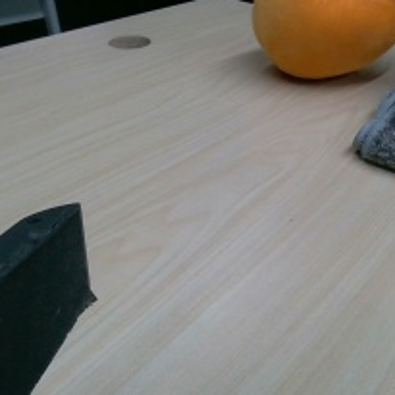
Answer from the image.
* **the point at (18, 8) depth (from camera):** 75.1 inches
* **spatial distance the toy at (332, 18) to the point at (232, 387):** 12.3 inches
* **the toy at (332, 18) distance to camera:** 13.8 inches
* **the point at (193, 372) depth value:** 7.2 inches
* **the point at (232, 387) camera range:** 6.9 inches
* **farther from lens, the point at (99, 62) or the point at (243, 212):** The point at (99, 62)
